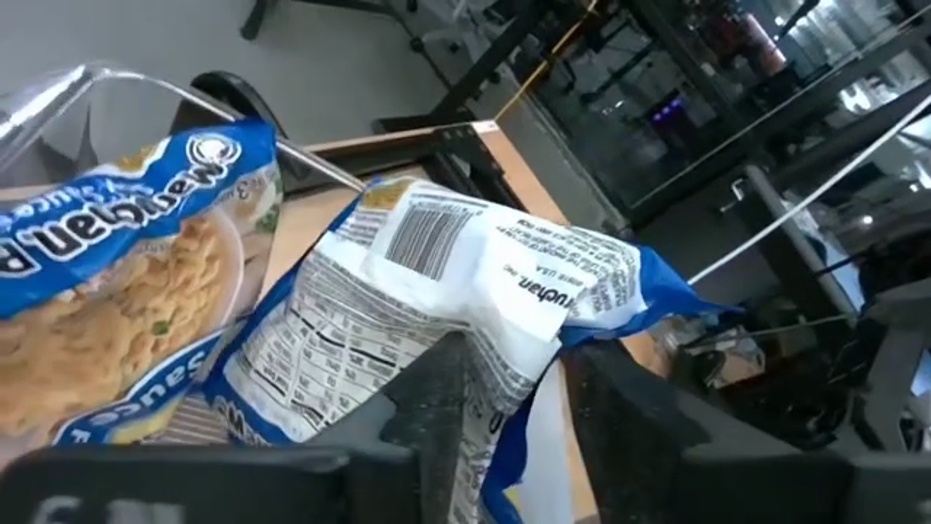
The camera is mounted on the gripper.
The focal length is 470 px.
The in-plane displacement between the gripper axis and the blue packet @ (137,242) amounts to 9.6 cm left and 2.0 cm up.
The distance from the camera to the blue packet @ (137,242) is 12.0 cm.
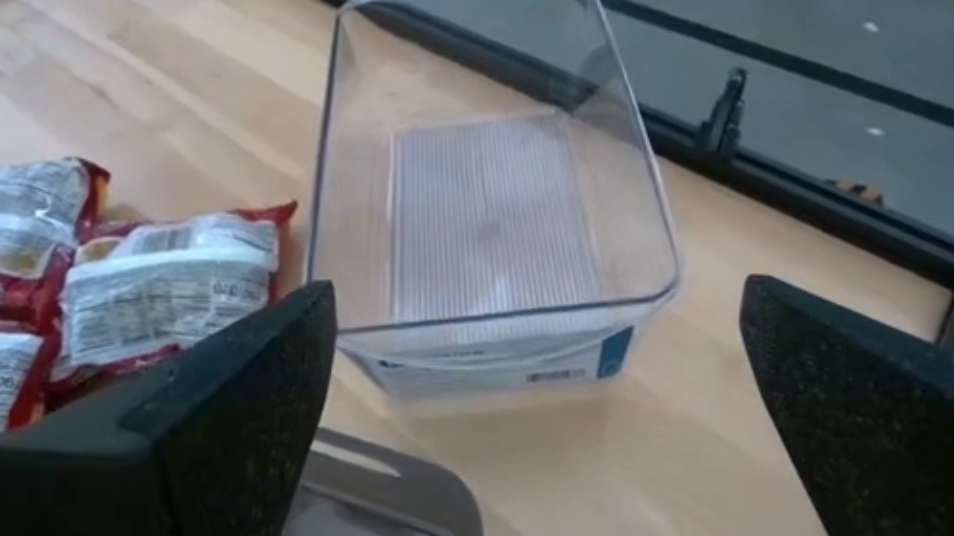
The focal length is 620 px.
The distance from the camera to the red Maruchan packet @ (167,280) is 33.1 cm.
